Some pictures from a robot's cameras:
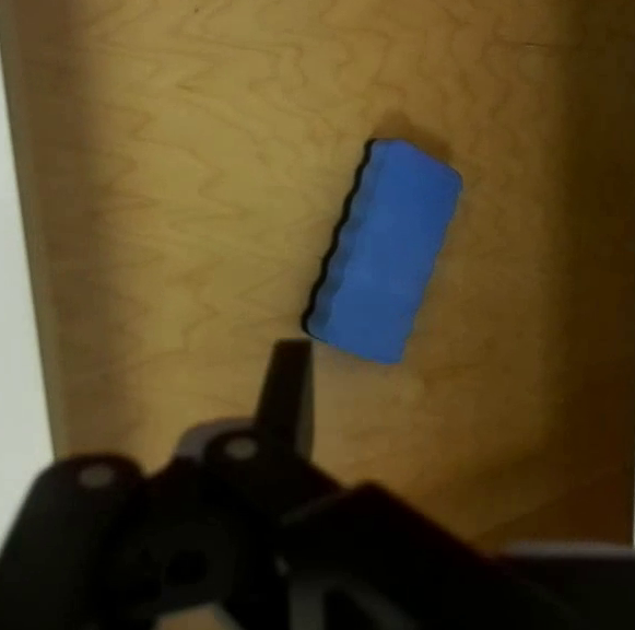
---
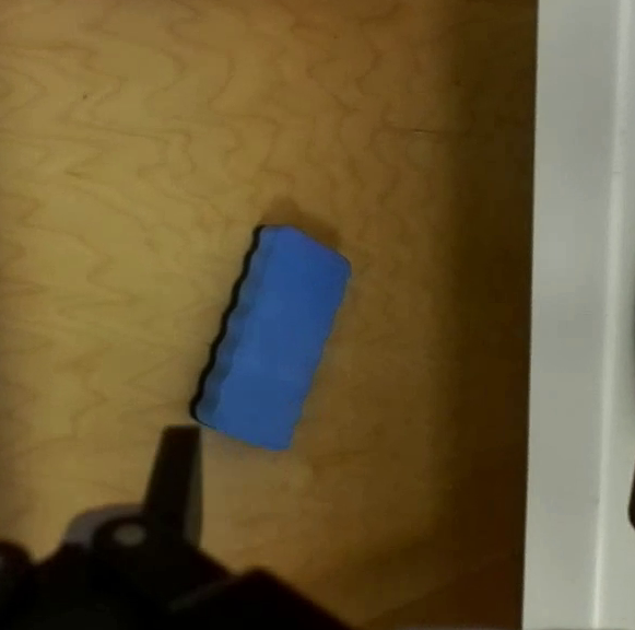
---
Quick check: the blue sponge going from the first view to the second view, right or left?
left
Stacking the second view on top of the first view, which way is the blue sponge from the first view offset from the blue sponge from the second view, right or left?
right
